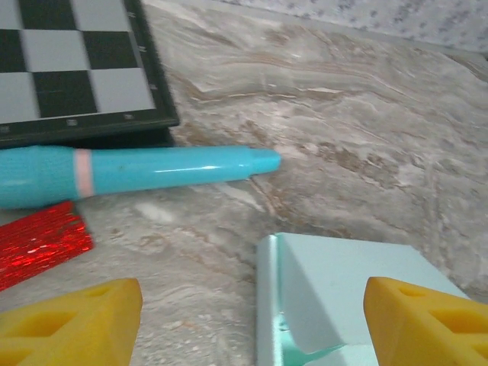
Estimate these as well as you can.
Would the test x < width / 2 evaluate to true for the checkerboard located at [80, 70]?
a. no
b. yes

b.

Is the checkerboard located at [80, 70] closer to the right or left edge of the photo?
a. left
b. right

a.

